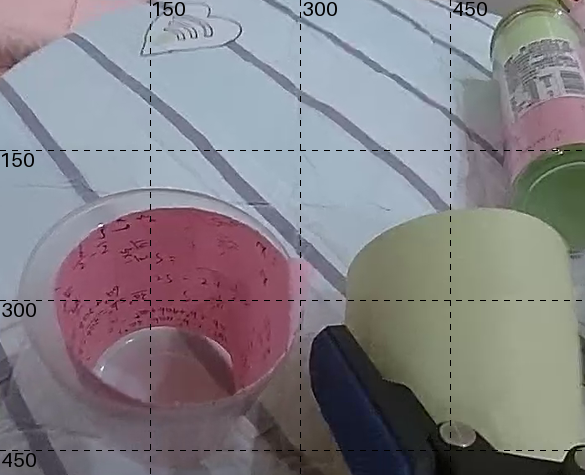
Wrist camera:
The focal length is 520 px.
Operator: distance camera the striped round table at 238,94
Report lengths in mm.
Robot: 272
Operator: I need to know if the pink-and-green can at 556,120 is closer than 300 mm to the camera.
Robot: Yes
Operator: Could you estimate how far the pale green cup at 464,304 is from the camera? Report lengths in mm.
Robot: 128
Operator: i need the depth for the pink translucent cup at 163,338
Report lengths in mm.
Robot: 182
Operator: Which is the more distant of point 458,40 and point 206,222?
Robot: point 458,40
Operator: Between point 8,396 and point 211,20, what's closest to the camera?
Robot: point 8,396
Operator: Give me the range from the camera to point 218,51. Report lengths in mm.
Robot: 296
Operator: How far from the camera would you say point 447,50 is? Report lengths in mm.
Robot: 330
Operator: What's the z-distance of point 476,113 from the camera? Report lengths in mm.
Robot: 290
